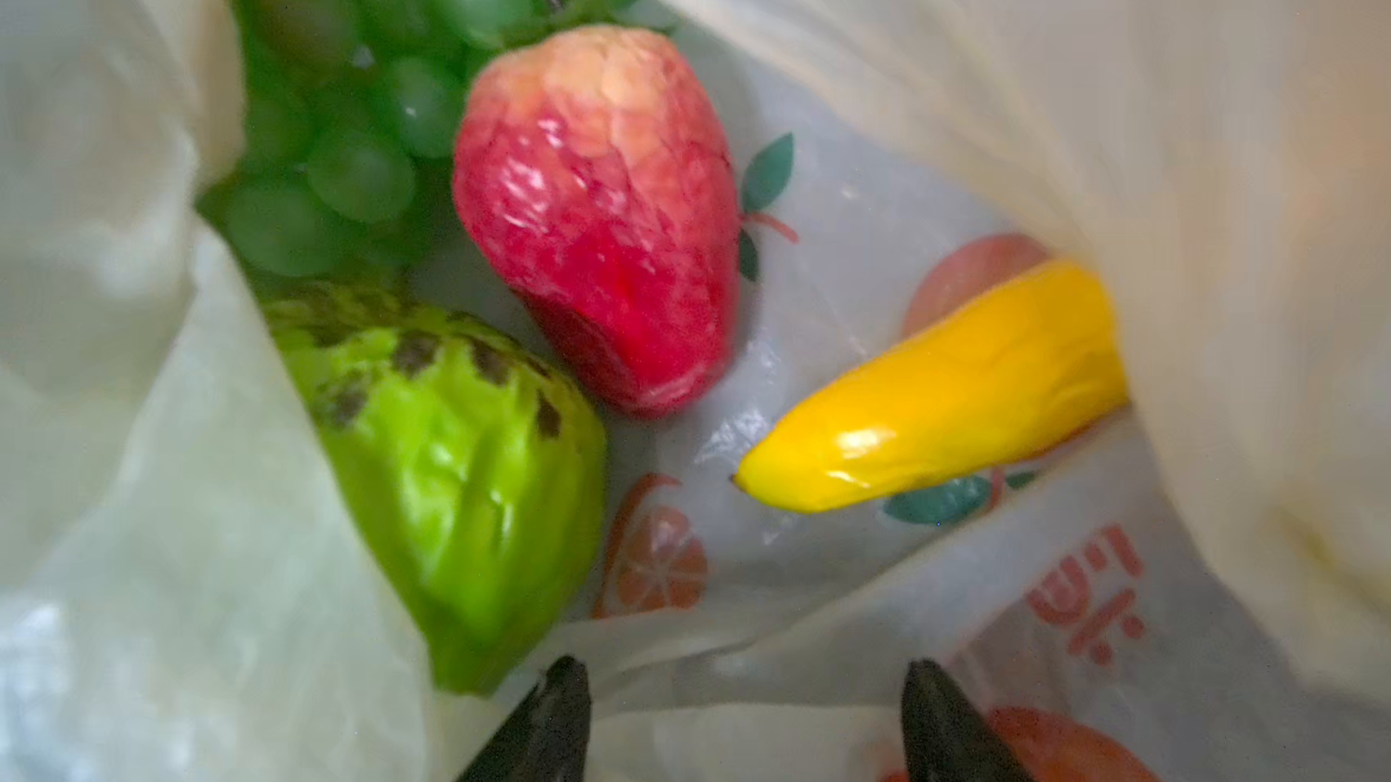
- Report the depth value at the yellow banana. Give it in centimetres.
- 10.1 cm.
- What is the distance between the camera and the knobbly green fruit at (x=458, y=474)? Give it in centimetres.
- 7.6 cm.
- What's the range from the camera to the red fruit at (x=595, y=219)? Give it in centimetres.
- 9.7 cm.
